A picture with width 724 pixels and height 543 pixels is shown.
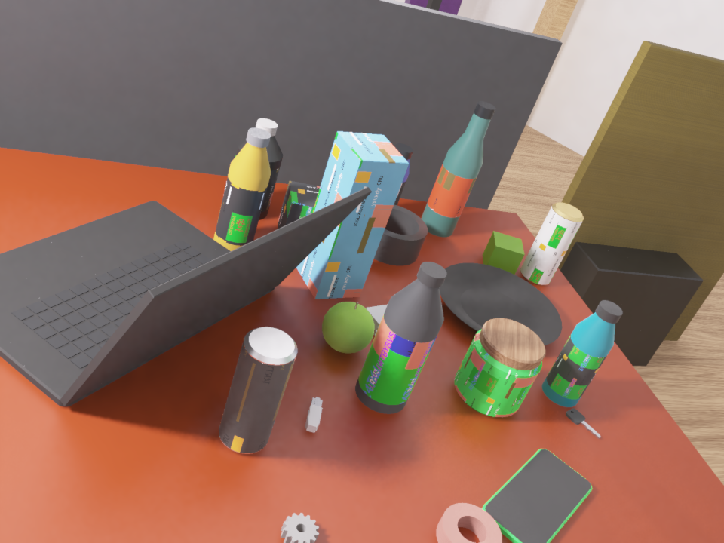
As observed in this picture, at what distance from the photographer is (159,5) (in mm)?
1162

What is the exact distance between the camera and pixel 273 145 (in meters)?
1.11

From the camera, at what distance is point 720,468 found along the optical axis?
2.40 meters

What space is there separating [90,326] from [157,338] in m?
0.11

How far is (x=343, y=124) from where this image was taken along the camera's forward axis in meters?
1.37

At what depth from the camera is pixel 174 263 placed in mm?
994

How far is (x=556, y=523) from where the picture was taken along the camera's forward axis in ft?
2.72

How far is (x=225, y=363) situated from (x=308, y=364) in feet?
0.34

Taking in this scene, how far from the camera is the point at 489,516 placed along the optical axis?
31.25 inches

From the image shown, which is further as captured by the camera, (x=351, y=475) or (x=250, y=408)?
(x=351, y=475)

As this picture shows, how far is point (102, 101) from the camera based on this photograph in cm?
122.8

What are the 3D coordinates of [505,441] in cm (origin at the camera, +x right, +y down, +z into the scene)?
(17.4, 20.6, 92.4)

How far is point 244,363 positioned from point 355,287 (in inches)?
14.02

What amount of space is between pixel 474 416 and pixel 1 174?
72.4 cm

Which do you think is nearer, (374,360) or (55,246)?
(374,360)

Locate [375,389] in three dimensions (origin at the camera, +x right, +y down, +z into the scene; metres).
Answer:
(0.015, 0.137, 0.885)
